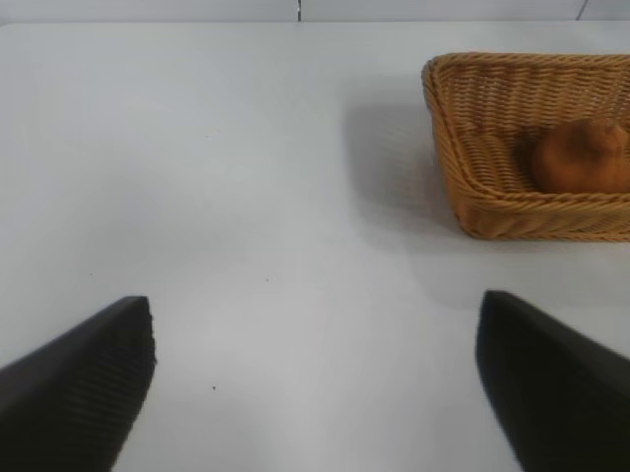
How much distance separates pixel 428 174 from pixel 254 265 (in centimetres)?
19.5

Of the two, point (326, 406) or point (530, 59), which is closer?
point (326, 406)

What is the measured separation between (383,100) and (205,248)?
272 millimetres

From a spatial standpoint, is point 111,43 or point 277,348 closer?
point 277,348

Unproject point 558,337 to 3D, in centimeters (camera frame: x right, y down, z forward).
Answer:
(4.4, 2.1, 9.5)

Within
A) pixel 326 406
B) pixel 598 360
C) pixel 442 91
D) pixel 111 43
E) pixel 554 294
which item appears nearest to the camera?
pixel 598 360

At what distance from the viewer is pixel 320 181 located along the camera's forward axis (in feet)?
1.591

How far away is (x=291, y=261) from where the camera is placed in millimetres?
422

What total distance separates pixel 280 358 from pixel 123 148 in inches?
10.82

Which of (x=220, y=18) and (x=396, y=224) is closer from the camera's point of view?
(x=396, y=224)

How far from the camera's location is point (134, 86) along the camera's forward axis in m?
0.571

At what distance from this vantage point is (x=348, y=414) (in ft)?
1.119

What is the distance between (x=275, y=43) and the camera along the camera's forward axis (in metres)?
0.636

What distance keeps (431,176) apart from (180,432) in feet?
1.028

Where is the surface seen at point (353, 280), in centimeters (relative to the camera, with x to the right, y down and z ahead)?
(2.6, 4.7, 41.1)

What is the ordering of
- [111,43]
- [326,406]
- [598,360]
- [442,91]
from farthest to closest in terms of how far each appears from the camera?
[111,43], [442,91], [326,406], [598,360]

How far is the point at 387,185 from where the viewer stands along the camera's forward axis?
1.590 ft

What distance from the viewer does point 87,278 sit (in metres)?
0.403

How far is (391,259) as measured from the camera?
42.7 cm

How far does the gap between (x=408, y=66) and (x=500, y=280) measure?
0.313 metres

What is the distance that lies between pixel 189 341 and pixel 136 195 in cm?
16.3

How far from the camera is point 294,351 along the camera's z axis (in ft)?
1.210

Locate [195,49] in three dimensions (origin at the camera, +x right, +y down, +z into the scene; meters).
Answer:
(-0.153, -0.211, 0.621)
